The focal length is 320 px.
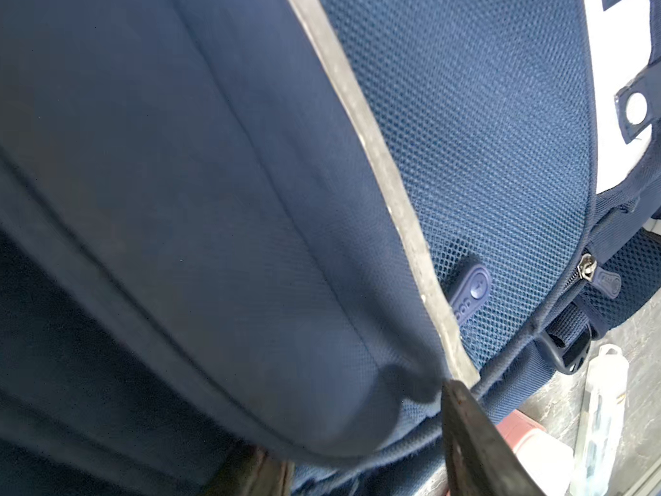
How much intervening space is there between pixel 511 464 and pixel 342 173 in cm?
6.5

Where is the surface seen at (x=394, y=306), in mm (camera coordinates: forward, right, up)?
(85, 17, -14)

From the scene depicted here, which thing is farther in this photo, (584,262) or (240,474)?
(584,262)

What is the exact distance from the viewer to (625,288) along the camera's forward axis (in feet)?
0.55

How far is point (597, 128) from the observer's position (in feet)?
0.38

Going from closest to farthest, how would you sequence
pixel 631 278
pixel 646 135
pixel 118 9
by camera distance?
pixel 118 9 → pixel 646 135 → pixel 631 278

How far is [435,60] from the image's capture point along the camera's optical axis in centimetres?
7.7

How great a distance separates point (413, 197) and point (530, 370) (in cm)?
12.5

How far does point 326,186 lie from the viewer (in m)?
0.07

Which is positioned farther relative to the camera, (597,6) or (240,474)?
(597,6)

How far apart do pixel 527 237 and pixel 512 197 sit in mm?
18

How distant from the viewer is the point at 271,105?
0.06m

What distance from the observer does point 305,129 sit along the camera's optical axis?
0.07m

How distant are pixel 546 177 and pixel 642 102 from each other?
0.271 ft

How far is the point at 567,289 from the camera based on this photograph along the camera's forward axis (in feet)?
0.50

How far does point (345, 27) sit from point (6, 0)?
5.3 centimetres

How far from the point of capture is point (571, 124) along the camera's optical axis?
0.11 metres

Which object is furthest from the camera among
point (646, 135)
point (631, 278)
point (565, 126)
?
point (631, 278)

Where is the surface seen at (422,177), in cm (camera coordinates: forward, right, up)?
(8.5, 2.5, 1.8)

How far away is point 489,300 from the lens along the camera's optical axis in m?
0.11

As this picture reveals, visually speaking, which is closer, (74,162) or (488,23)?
(74,162)

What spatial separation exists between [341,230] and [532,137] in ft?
0.25

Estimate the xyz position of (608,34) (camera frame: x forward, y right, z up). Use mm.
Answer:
(113, 115, 82)
